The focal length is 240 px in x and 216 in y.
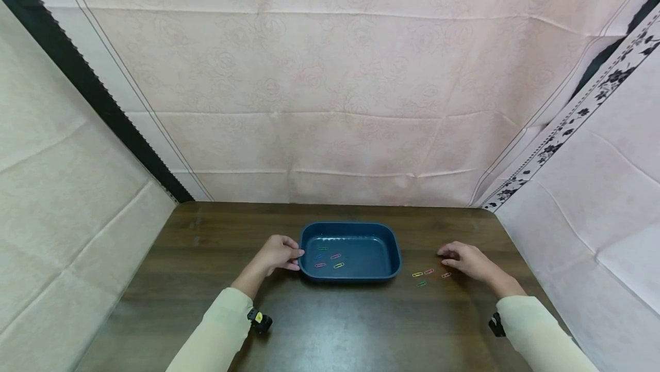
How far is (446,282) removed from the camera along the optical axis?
61.3 centimetres

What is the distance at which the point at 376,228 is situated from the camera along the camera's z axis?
0.654 meters

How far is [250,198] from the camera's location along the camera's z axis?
75.3 centimetres

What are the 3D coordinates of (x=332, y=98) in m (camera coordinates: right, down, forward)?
(0.002, -0.193, 0.485)

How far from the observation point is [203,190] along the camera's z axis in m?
0.717

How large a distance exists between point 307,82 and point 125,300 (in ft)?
2.136

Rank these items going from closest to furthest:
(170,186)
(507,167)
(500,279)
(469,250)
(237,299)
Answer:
(237,299), (500,279), (469,250), (507,167), (170,186)

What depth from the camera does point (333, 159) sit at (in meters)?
0.610

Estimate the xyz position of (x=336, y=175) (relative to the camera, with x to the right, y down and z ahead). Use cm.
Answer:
(1.3, -3.1, 65.9)

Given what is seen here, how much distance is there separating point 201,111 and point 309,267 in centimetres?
45.6

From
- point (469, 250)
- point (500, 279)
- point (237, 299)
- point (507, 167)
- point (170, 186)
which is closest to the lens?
point (237, 299)

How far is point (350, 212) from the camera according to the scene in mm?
773

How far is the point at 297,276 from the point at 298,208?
0.246 metres

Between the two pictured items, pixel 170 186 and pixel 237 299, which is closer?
pixel 237 299

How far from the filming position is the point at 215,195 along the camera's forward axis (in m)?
0.732

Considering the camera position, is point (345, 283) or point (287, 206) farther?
point (287, 206)

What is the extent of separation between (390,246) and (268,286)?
1.043 feet

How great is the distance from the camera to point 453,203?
774mm

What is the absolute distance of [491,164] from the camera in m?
0.671

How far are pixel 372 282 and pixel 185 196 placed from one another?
60.7cm

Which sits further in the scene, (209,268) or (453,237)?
(453,237)

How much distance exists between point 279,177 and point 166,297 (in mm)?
400

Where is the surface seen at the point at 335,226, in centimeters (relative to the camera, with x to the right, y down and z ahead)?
(1.1, 12.1, 66.5)
